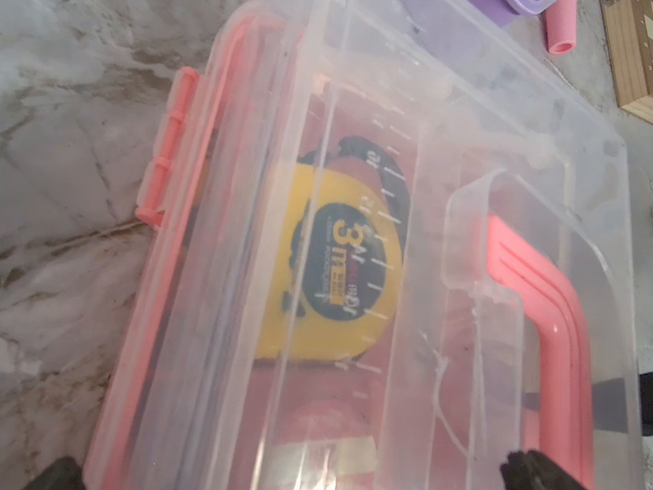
[INFO] offset from gripper axis to the pink handle at pixel (561, 42): Right: 236 millimetres, up: 59 millimetres.
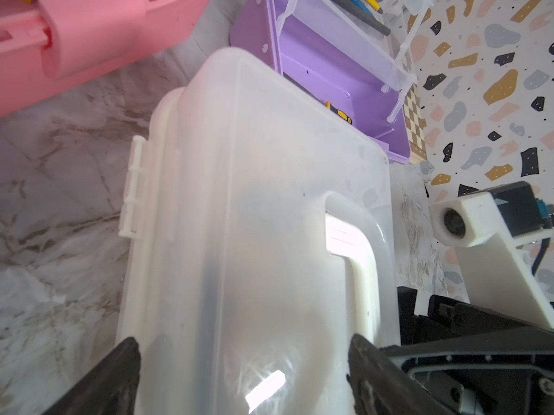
[INFO] offset from gripper axis to the pink toolbox at pixel (2, 54): Left: 100 millimetres, up: 101 millimetres.
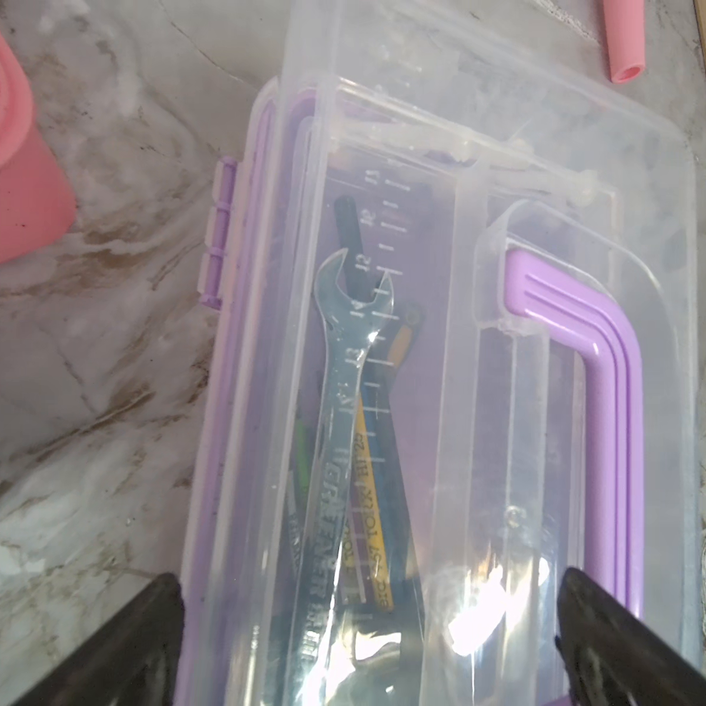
[INFO] offset from gripper axis to the pink handle at pixel (583, 317): Right: 60 millimetres, up: 49 millimetres.
